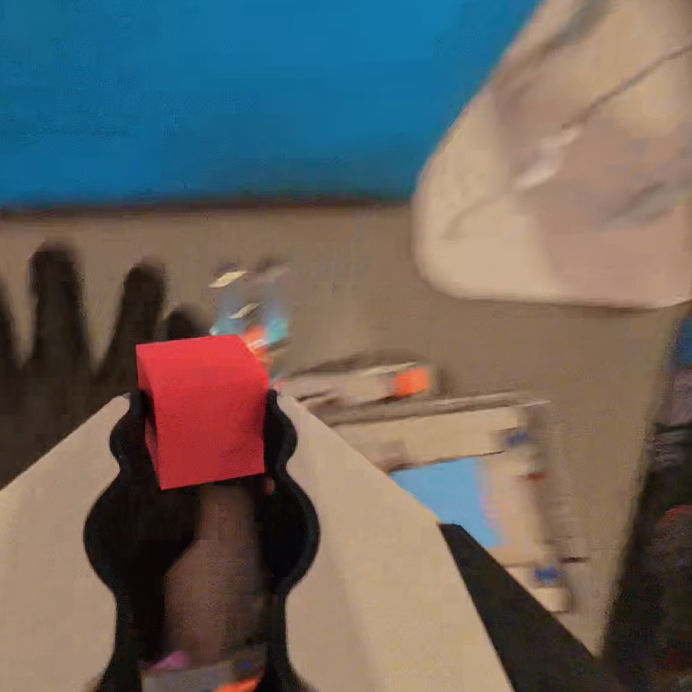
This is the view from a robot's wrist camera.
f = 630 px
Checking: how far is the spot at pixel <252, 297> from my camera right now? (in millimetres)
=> 237mm
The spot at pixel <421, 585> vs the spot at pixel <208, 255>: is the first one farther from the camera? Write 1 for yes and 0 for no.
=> 0
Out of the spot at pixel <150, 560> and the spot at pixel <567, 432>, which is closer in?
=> the spot at pixel <150, 560>
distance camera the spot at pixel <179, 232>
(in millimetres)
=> 371mm
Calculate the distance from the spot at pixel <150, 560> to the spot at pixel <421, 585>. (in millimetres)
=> 236mm
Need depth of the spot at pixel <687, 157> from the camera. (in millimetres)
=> 373mm
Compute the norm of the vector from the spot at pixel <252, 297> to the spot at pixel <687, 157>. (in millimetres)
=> 245mm
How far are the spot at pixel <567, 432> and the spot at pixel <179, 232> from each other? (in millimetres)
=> 246mm
